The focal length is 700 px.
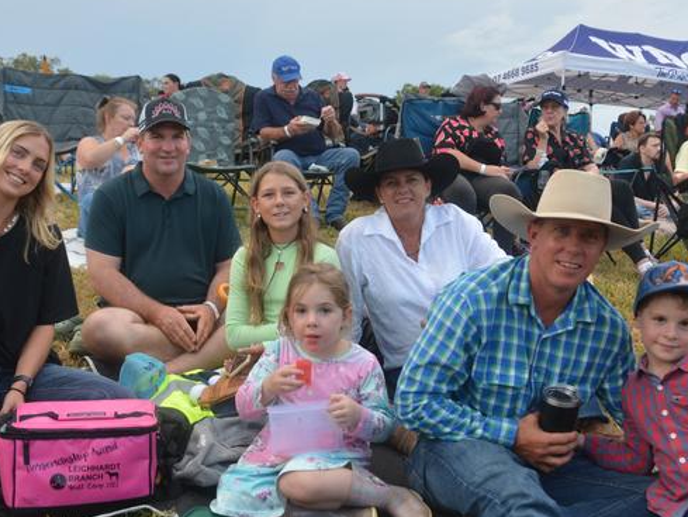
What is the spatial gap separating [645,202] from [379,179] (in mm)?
5576

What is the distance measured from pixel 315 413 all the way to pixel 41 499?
993mm

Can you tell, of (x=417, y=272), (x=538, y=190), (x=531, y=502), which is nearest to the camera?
(x=531, y=502)

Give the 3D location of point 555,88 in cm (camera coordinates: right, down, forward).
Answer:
(497, -401, 1677)

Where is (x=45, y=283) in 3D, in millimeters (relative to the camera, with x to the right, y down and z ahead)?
(-1302, 110, 2980)

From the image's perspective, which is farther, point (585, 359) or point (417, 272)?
point (417, 272)

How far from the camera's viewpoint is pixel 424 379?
2.30 metres

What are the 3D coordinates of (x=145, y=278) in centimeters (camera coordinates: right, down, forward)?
(-110, 11, 381)

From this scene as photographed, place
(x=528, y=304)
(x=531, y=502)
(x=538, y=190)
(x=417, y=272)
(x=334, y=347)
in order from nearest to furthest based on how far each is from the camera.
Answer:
(x=531, y=502), (x=528, y=304), (x=334, y=347), (x=417, y=272), (x=538, y=190)

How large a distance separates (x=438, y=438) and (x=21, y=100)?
485 inches

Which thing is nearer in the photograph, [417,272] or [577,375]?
[577,375]

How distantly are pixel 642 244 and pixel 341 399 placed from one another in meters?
5.11

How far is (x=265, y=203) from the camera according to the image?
3.42m

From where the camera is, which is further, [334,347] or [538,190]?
[538,190]

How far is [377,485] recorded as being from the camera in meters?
2.46

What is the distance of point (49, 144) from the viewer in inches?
116

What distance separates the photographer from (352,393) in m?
2.67

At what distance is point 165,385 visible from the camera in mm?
3368

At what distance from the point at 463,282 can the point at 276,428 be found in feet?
2.76

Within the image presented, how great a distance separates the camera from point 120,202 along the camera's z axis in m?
3.79

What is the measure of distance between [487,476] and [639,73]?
1666 cm

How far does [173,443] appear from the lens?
9.08 feet

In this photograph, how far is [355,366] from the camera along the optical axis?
2.70 metres
